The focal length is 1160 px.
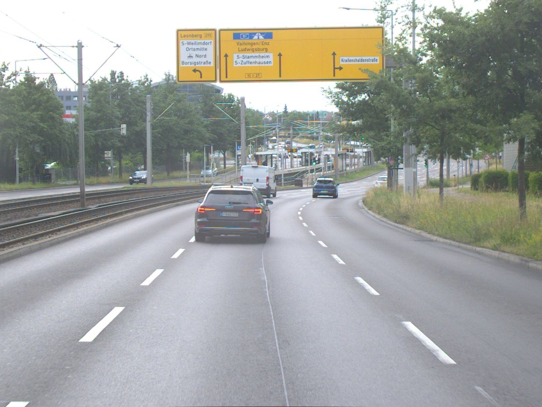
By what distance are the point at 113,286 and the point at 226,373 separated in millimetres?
7598

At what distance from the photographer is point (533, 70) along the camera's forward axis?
26.6m

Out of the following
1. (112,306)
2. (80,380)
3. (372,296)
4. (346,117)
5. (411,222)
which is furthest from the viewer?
(346,117)

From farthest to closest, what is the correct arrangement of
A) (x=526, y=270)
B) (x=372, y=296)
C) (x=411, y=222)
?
(x=411, y=222), (x=526, y=270), (x=372, y=296)

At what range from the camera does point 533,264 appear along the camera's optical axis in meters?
21.4

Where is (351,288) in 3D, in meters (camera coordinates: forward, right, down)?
(16.77, 1.16, 1.22)

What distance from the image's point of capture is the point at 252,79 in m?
56.0

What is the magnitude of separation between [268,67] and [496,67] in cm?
2986

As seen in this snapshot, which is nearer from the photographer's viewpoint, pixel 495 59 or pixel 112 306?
pixel 112 306

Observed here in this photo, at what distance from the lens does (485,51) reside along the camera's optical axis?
27.2 m

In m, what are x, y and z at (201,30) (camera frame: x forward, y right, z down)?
(55.96, -3.36, -8.31)

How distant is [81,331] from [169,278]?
647cm

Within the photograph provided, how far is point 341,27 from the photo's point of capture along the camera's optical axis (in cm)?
5559

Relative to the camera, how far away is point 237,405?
7991 millimetres

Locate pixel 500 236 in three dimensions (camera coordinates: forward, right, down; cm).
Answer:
(2655, 524, 76)

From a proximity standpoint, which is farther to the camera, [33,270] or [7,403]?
[33,270]

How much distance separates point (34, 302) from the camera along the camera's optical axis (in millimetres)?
14397

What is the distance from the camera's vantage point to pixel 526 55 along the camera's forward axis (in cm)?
2718

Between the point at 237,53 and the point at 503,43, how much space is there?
3021 centimetres

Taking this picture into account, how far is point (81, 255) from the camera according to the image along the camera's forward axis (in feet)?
74.5

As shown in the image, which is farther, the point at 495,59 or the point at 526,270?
the point at 495,59

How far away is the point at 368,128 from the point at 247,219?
163 feet

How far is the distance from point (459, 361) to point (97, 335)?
3.60 meters
